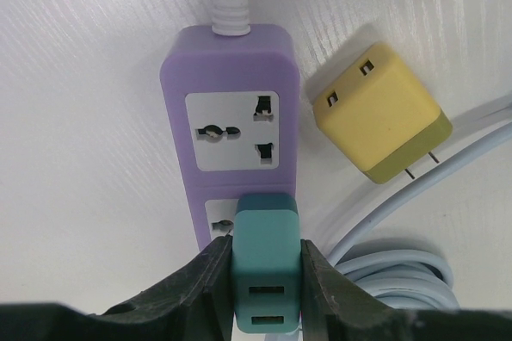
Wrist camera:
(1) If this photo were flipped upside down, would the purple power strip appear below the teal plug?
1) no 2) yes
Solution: 2)
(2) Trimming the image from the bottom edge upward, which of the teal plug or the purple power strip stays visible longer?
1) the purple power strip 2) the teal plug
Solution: 1)
